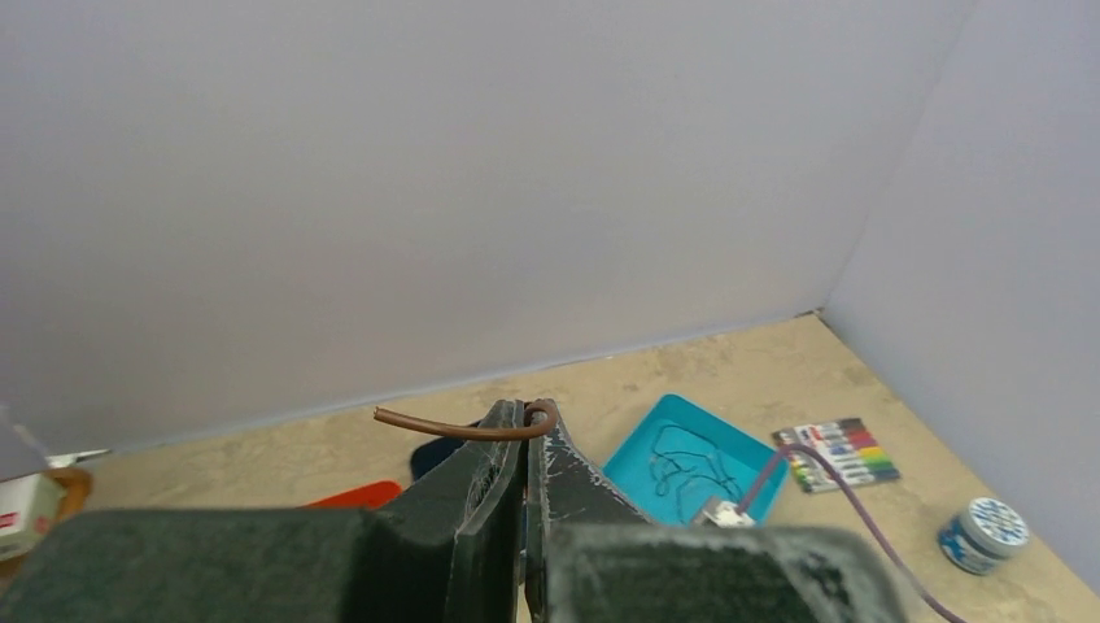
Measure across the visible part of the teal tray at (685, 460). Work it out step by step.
Actual size ≈ 15.6 cm
Edges: (638, 424), (736, 501)
Size in pixels = sqrt((736 - 638)^2 + (501 - 424)^2) = 125 px
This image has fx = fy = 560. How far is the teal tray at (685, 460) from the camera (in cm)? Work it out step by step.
Depth = focal length * actual size / size in pixels = 560 * 15.6 / 125 = 69.9 cm
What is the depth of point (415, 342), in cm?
75.4
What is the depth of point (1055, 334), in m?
0.682
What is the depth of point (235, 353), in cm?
67.1
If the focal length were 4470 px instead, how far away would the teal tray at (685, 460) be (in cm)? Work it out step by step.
Depth = focal length * actual size / size in pixels = 4470 * 15.6 / 125 = 557.9 cm
